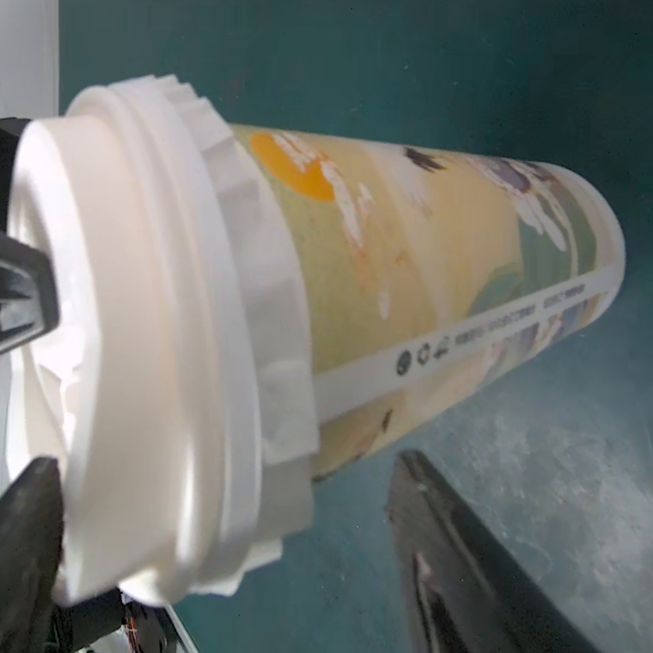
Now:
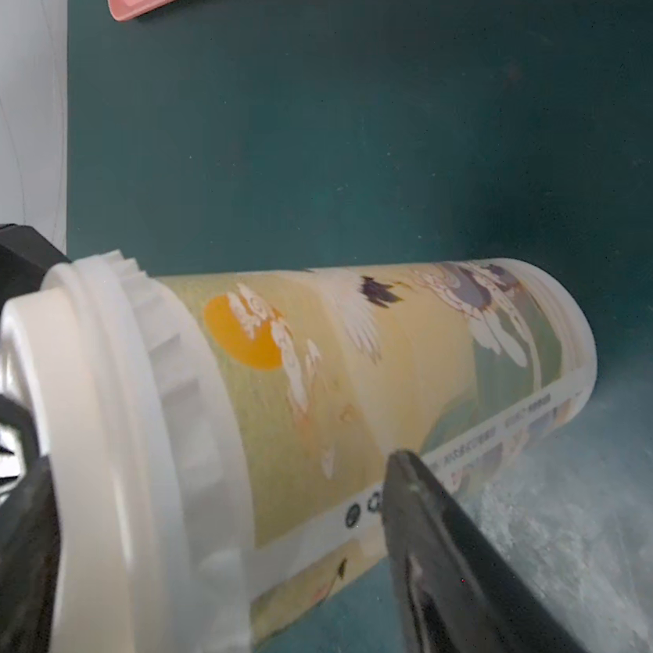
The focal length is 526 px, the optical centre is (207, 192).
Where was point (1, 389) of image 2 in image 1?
[14, 236]
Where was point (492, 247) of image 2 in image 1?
[520, 149]
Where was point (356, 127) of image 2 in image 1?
[371, 43]
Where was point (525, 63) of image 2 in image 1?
out of view
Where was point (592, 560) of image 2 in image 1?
[615, 460]
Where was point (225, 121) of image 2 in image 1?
[229, 52]
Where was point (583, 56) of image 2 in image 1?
out of view
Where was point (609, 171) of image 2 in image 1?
[648, 58]
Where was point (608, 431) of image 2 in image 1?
[637, 327]
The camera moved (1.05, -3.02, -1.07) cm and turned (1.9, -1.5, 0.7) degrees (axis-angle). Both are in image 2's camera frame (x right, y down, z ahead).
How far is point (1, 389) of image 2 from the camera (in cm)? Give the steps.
Match in image 1: (14, 236)
Lens distortion: small, but non-square pixels can throw off triangulation
Depth ≈ 12.5 cm
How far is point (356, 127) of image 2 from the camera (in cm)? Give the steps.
Match in image 1: (371, 43)
Lens distortion: small, but non-square pixels can throw off triangulation
Depth ≈ 27.1 cm
